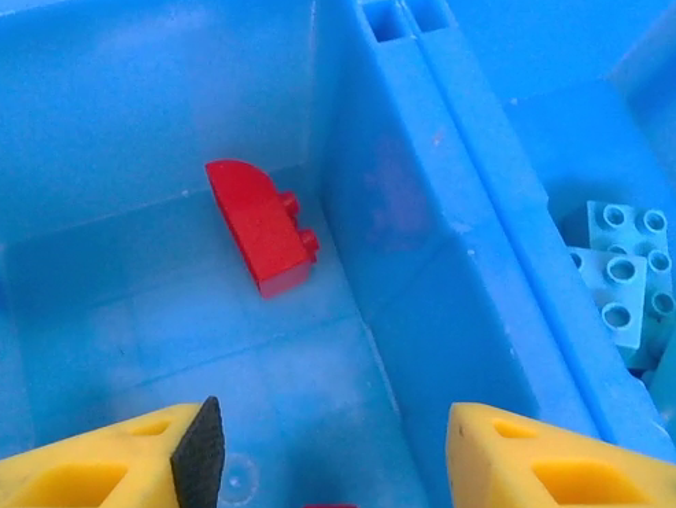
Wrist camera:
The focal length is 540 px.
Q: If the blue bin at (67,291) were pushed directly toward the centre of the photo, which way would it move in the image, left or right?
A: right
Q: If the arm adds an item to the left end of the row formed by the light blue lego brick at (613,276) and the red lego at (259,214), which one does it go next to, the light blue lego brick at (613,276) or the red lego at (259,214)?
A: the red lego
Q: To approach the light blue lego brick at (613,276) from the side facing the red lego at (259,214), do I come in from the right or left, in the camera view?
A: left
